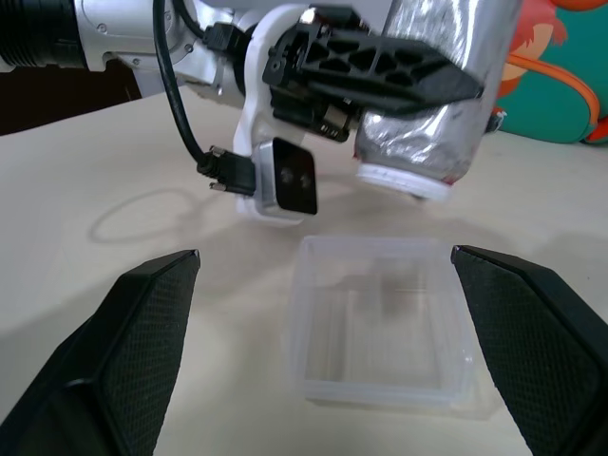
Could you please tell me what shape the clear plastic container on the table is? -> It is roughly square with slightly rounded corners.
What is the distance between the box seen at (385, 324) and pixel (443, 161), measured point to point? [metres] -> around 0.148 m
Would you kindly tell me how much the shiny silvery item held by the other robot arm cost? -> I'm sorry, but I can't tell its price from the photo.
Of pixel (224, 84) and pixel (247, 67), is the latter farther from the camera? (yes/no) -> no
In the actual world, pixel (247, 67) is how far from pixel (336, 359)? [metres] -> around 0.184 m
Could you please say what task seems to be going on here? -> Moving a silvery item over a clear container
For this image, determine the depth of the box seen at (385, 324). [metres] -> around 0.265 m
